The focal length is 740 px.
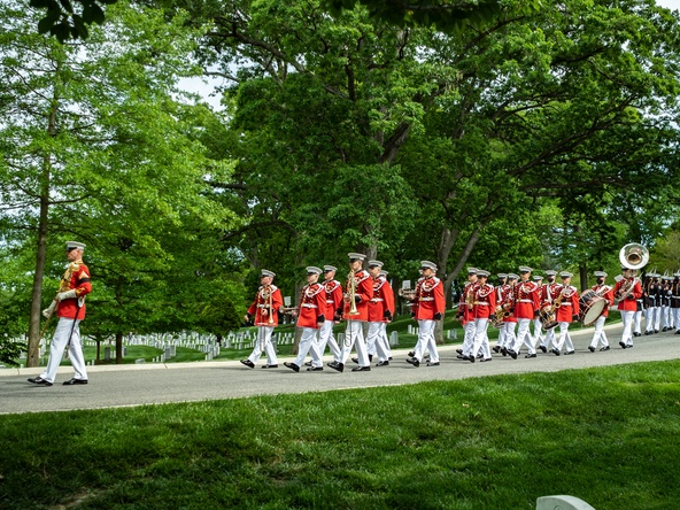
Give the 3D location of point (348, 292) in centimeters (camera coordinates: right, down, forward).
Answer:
(20, 80, 1584)

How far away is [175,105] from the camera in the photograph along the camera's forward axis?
18472 millimetres

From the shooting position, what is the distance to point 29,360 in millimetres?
17363

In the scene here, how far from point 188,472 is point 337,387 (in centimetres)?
456

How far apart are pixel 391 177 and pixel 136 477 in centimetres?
1306

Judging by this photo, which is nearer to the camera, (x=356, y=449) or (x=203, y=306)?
(x=356, y=449)

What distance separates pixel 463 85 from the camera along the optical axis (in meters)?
21.7

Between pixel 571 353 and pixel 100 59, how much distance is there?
522 inches

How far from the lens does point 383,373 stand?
1357cm

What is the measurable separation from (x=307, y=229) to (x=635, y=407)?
1026cm

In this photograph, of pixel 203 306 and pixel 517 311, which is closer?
pixel 517 311

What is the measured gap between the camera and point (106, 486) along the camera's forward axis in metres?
6.51

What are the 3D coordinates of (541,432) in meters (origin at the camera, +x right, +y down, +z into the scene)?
(2.48, 2.18, 8.98)

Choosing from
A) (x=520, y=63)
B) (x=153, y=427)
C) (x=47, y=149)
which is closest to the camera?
(x=153, y=427)

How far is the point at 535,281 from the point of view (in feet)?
62.9

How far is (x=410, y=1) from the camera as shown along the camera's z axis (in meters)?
5.96

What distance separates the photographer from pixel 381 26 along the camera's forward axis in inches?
752

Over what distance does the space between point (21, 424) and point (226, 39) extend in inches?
690

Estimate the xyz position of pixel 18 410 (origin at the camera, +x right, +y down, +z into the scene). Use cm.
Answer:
(-360, 175, 853)

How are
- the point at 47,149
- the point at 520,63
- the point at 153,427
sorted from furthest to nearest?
the point at 520,63 → the point at 47,149 → the point at 153,427

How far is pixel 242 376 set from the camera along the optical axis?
42.8ft

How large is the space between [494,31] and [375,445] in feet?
47.1
